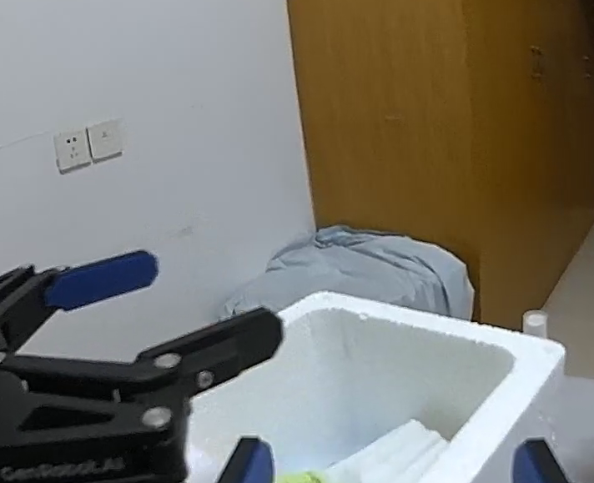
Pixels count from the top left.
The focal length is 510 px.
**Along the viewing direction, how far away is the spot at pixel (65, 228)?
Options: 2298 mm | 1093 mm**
1093 mm

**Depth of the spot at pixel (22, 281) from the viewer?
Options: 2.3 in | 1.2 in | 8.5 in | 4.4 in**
8.5 in

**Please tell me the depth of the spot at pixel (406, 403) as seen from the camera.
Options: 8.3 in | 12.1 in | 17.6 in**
12.1 in

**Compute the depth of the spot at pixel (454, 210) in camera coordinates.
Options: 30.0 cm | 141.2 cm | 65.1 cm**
141.2 cm

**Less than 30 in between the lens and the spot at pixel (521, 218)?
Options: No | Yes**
No

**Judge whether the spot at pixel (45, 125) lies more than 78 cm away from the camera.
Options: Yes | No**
Yes

